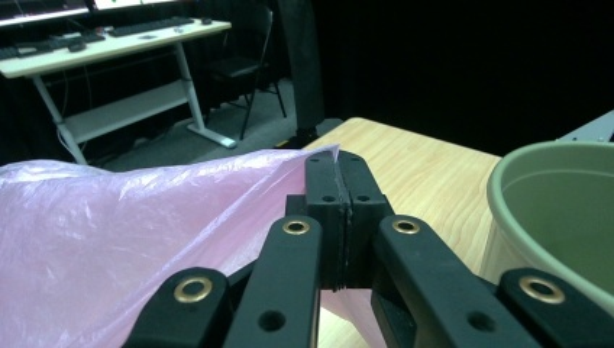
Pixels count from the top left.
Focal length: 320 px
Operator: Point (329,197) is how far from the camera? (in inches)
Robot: Estimated at 3.3 inches.
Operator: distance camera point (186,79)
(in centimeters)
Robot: That's 204.4 centimeters.
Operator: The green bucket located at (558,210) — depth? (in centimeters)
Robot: It's roughly 33.4 centimeters from the lens.
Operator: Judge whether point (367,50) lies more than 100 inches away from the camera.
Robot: No
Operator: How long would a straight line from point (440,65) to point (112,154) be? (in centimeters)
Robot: Close to 199.7 centimeters.
